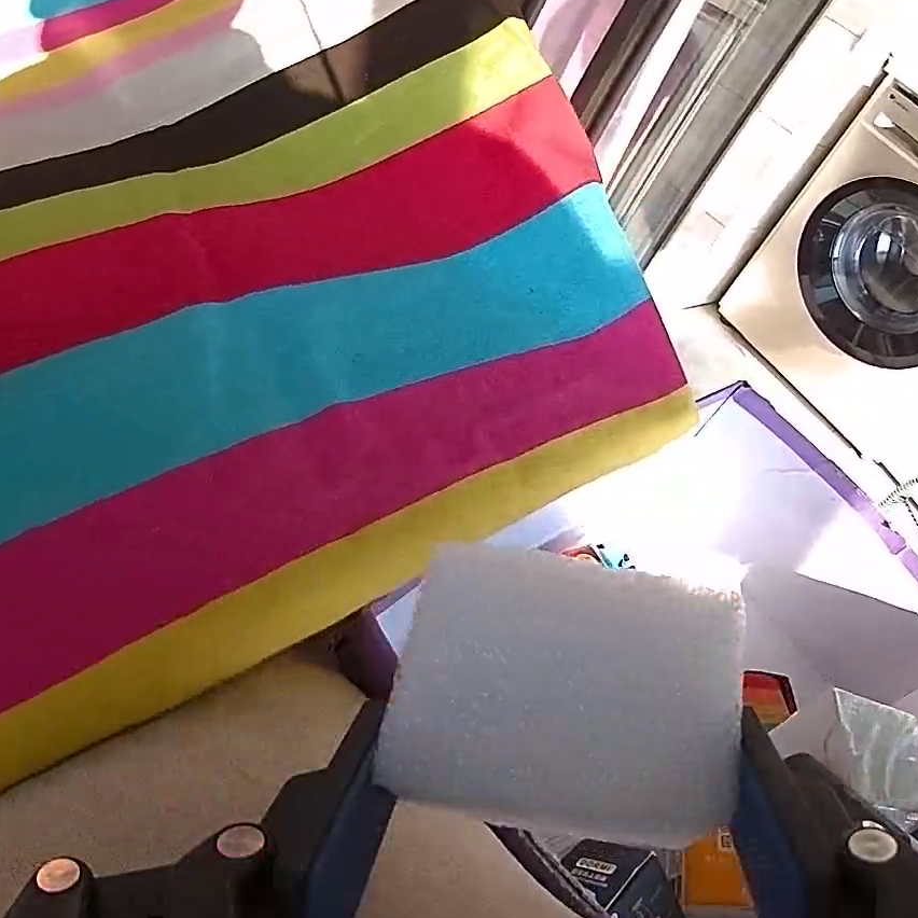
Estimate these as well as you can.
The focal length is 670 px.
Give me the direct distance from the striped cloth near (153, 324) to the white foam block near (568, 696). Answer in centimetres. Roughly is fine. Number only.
18

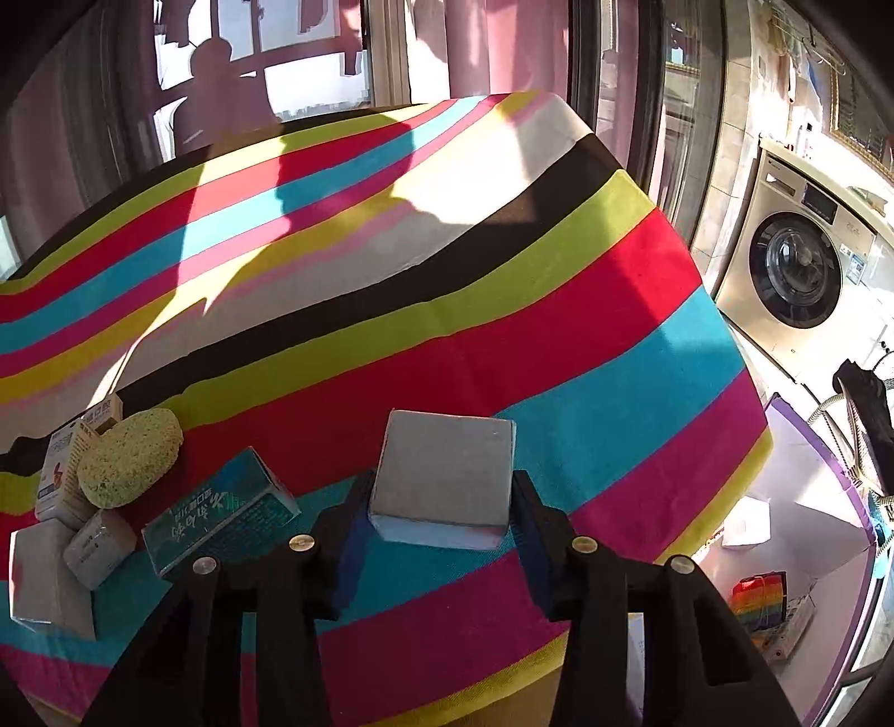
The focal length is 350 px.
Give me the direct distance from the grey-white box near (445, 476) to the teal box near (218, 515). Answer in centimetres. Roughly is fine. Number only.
9

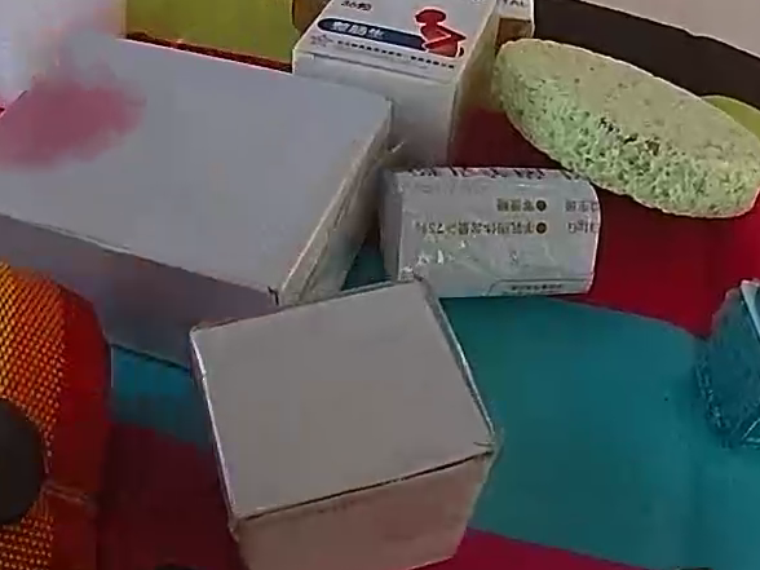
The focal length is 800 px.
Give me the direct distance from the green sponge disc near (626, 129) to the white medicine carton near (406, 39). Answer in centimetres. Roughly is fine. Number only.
6

